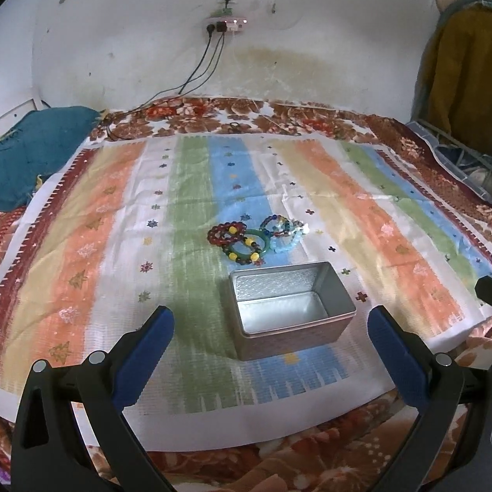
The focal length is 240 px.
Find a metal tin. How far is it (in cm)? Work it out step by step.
Pixel: (291, 308)
Opposite edges: (288, 265), (297, 350)
Size in pixels = √((297 − 288)² + (350 − 265)²) = 85 px
Real size ≈ 11.2 cm
Depth = focal length × real size ÷ size in pixels = 240 × 11.2 ÷ 85 = 31.6 cm
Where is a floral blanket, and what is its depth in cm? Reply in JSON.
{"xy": [373, 427], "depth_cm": 20.1}
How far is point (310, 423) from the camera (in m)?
0.21
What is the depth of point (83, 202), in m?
0.44
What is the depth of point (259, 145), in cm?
75.7
